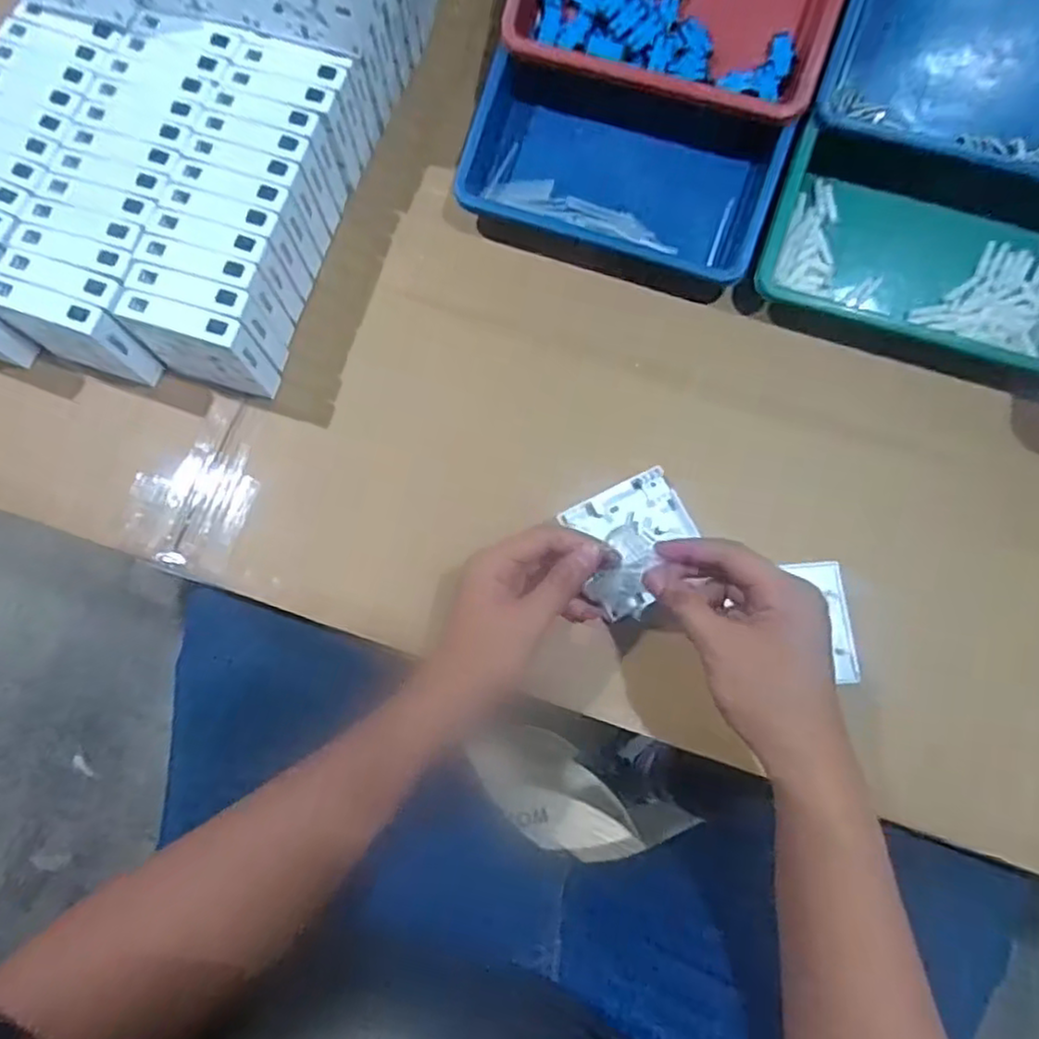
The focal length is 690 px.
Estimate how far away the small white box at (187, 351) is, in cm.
50.3
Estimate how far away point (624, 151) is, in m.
0.534
